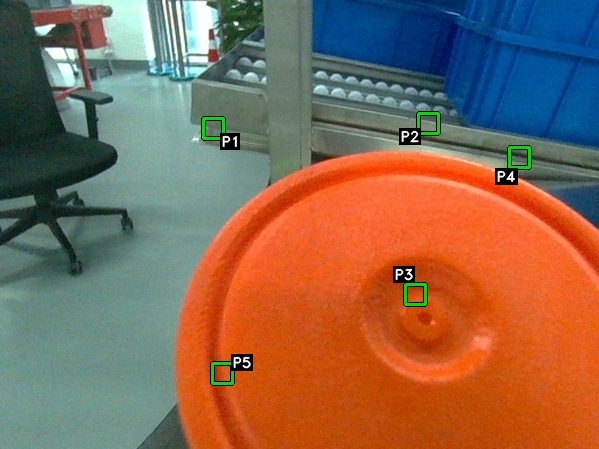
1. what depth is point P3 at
80 millimeters.
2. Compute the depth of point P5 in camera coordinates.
78 millimeters.
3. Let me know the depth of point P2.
755 millimeters.
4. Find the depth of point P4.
758 millimeters.
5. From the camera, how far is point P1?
797 millimeters.
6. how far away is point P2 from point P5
740 millimeters.
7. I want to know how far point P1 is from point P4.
524 millimeters.
